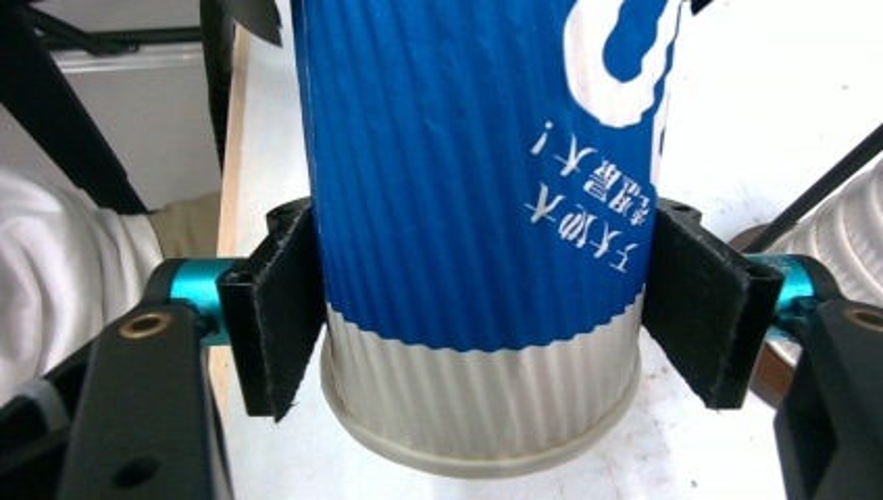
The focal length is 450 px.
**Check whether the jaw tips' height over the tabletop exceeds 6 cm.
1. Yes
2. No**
1

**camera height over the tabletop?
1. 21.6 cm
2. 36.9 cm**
1

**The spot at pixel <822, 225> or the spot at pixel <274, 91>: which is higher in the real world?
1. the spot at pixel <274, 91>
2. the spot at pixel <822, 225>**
2

